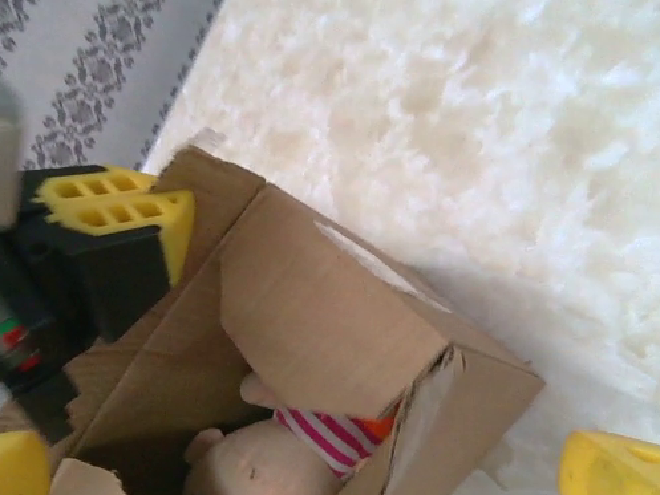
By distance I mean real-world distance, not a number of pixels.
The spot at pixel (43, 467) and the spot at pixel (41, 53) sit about 25.8 in from each other.
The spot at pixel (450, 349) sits 7.5 in from the camera.
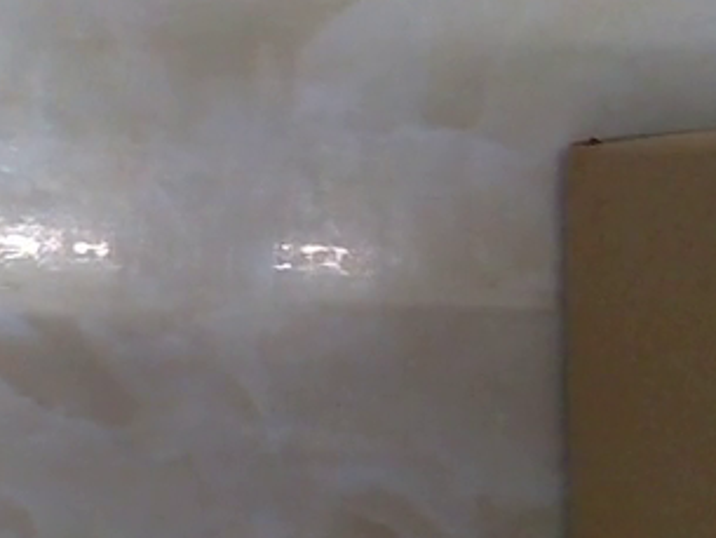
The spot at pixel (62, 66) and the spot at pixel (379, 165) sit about 2.3 in from each other.
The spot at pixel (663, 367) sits 5.8 in from the camera.
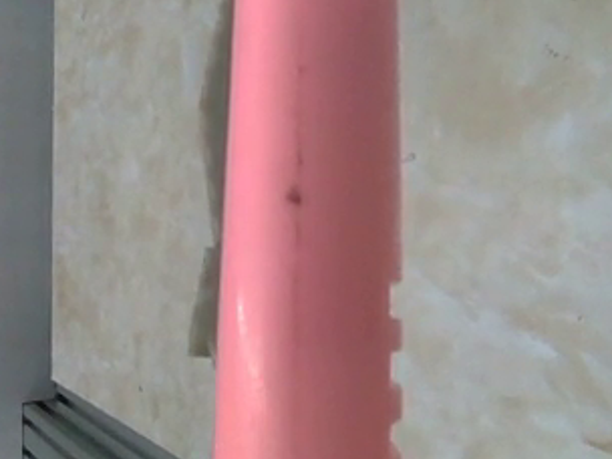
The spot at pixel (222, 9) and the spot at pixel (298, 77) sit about 15.2 in from each other.
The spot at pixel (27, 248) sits 29.0 in from the camera.
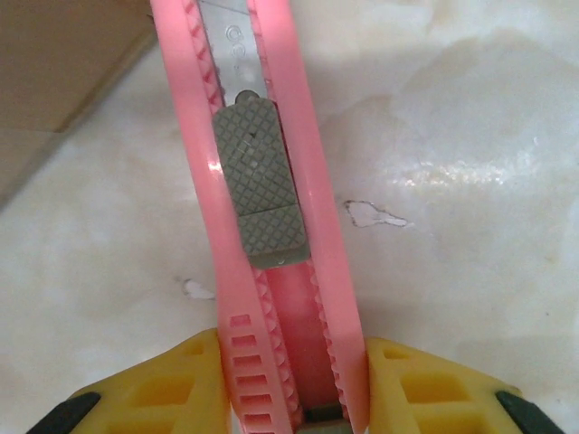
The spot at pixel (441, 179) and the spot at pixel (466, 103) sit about 0.8 in from each other.
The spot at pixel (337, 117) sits 3.6 in from the camera.
